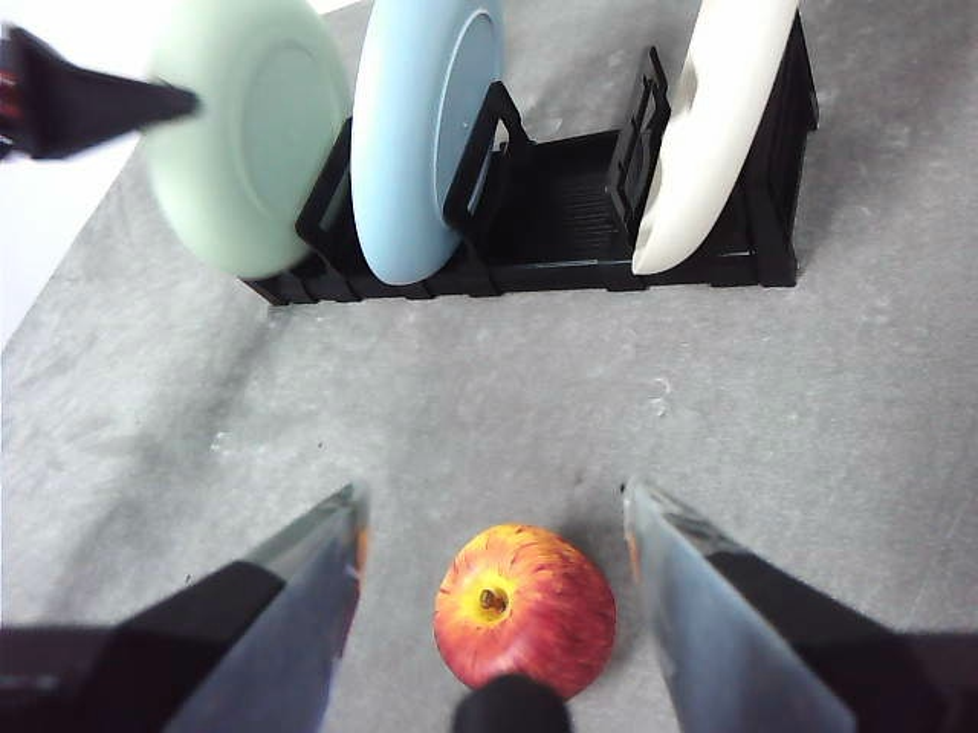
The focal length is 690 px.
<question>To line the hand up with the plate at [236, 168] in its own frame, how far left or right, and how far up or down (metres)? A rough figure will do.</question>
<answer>0.15 m to the left, 0.03 m up</answer>
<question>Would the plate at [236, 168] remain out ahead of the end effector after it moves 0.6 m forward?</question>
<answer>no</answer>
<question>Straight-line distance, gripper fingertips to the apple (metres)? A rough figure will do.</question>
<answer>0.15 m</answer>
